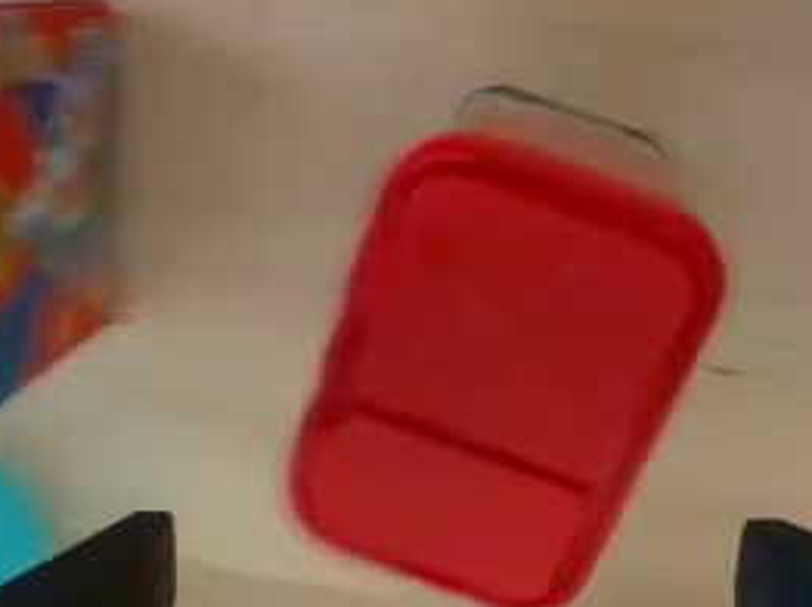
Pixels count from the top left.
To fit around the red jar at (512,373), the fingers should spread 1.9 inches.
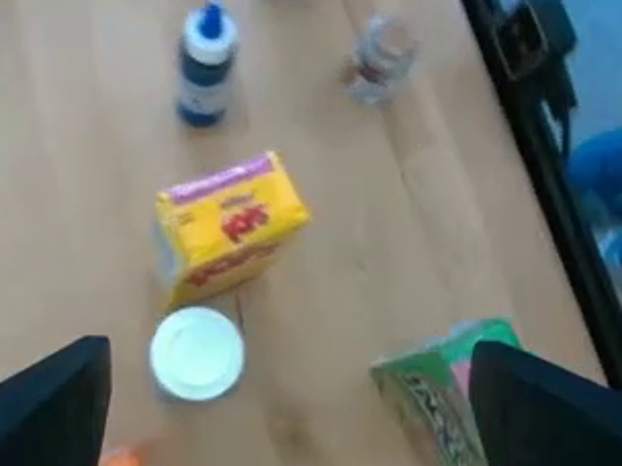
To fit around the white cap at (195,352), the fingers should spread 1.8 inches.
